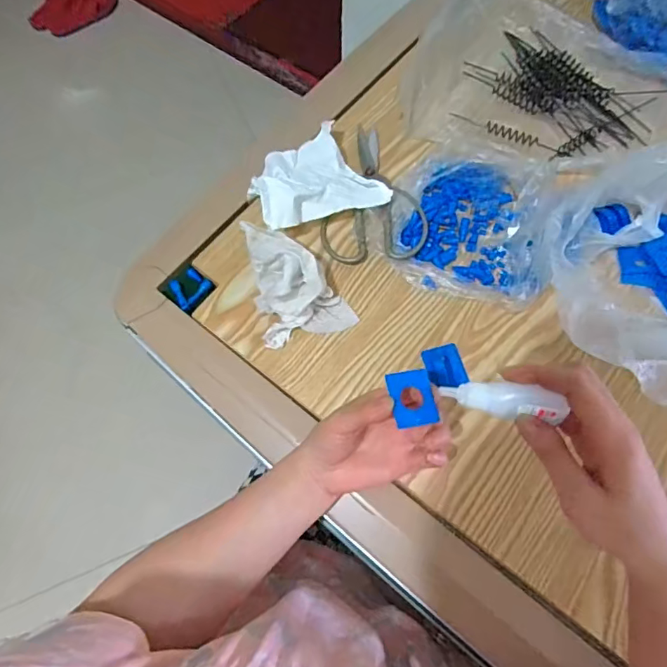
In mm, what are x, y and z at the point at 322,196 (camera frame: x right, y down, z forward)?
(-11, -143, 528)

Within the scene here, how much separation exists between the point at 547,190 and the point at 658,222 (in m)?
0.129

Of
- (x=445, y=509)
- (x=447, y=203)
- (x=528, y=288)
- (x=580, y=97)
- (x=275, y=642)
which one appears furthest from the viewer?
(x=580, y=97)

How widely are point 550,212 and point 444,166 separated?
0.121 meters

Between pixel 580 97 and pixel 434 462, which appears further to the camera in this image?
pixel 580 97

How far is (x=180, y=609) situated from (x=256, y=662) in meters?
0.087

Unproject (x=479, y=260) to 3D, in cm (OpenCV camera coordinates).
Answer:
(15.1, -7.5, 52.1)

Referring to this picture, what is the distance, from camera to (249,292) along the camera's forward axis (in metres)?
0.513

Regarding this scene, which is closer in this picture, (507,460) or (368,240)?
(507,460)

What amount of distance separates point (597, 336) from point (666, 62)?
0.368 meters

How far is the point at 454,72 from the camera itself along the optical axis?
62.2cm

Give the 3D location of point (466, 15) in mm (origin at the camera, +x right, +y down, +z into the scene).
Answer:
(170, -406, 644)

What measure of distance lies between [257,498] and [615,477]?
0.856ft

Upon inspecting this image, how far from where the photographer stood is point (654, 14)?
1.855ft

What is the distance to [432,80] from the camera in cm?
61.7

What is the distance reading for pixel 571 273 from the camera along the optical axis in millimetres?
481

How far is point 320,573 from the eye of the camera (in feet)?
1.806

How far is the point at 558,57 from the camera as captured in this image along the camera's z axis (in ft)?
2.056

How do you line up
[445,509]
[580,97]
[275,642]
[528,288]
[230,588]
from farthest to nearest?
[580,97], [528,288], [445,509], [230,588], [275,642]

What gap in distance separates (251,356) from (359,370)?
0.105m

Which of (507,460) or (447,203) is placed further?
(447,203)

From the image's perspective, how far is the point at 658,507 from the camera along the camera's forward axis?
28.2cm

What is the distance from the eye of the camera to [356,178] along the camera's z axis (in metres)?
0.541
